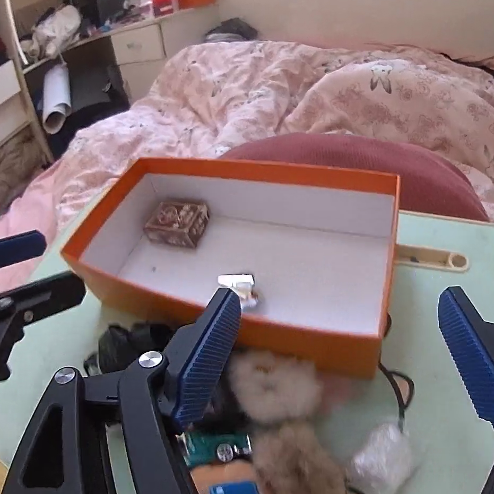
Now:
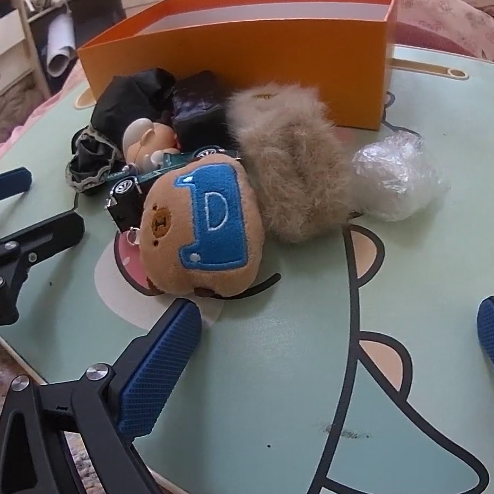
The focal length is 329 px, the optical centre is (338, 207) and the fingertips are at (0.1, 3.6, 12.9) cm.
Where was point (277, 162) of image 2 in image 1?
[288, 485]
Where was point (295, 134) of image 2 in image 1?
[299, 467]
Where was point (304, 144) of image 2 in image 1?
[307, 472]
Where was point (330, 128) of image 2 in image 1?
[326, 457]
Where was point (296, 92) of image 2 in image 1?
[293, 370]
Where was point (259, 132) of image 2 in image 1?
[270, 467]
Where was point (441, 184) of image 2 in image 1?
[422, 449]
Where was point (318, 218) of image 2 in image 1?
out of view
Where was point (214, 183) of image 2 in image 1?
out of view
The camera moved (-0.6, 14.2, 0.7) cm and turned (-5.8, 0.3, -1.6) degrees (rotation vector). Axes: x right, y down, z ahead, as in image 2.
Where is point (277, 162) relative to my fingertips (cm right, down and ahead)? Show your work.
In image 1: (288, 485)
Lens distortion: too large to triangulate
Estimated depth ≈ 12.3 cm
Right of the camera = (x − centre x) × depth ÷ focal length = (277 − 338) × 12.3 ÷ 329 = -2.3 cm
Down from the camera = (y − centre y) × depth ÷ focal length = (162 − 207) × 12.3 ÷ 329 = -1.7 cm
From the fingertips = (right, down, depth) − fingertips = (-2.3, -1.7, 12.3) − (0.1, 3.6, 12.9) = (-2.4, -5.3, -0.6) cm
Between the fingers? no
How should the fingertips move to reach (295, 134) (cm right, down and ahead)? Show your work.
In image 1: (299, 467)
Lens distortion: too large to triangulate
Estimated depth ≈ 12.9 cm
Right of the camera = (x − centre x) × depth ÷ focal length = (295 − 338) × 12.9 ÷ 329 = -1.7 cm
Down from the camera = (y − centre y) × depth ÷ focal length = (134 − 207) × 12.9 ÷ 329 = -2.9 cm
From the fingertips = (right, down, depth) − fingertips = (-1.7, -2.9, 12.9) − (0.1, 3.6, 12.9) = (-1.8, -6.5, 0.0) cm
Between the fingers? no
